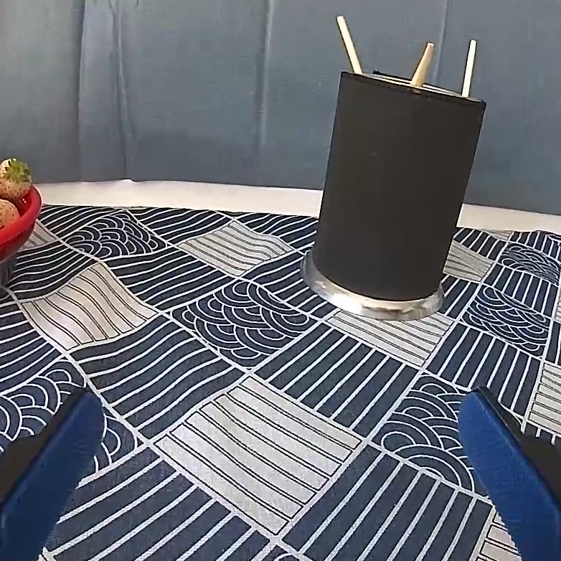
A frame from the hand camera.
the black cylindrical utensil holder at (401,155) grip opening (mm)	98
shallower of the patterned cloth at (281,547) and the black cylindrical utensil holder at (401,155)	patterned cloth
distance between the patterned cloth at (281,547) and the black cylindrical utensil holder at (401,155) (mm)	226
